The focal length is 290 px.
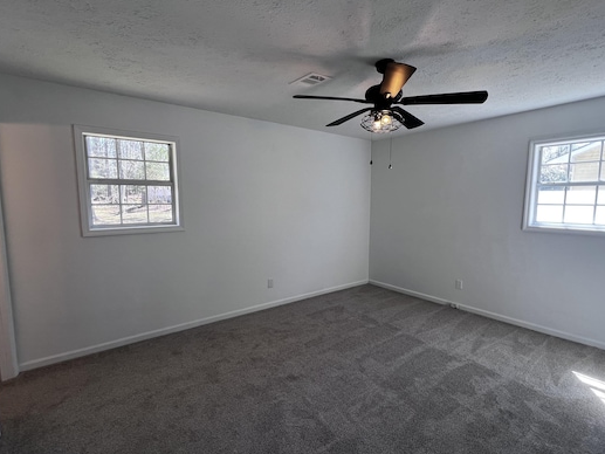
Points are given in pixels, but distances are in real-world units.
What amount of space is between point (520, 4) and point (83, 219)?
371 centimetres

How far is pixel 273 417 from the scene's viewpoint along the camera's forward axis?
210cm

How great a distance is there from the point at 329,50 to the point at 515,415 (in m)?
2.93

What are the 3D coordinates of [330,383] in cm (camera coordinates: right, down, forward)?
(25, 134, 248)

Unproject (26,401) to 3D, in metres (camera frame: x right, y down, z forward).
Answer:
(-2.13, 1.36, 2.30)

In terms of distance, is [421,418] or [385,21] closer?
[385,21]

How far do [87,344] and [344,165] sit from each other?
412cm

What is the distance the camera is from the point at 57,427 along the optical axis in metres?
2.03

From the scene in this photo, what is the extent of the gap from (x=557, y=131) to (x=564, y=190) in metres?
0.65

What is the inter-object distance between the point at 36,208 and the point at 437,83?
3.79m

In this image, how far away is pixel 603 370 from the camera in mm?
2603

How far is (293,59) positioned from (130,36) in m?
1.07

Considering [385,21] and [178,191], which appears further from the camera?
[178,191]

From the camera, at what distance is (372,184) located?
5.31 m

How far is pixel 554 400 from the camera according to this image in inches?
87.0

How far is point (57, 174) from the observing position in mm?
2814

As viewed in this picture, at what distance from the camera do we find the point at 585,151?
3.12 metres

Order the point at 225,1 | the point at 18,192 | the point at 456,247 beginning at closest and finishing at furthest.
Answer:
the point at 225,1 → the point at 18,192 → the point at 456,247

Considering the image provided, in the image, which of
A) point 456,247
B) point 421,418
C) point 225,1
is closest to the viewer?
point 225,1

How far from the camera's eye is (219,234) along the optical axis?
378 centimetres

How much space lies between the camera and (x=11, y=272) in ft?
8.75

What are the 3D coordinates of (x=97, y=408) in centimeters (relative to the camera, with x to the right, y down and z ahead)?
(-153, 137, 221)

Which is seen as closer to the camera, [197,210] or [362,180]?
[197,210]
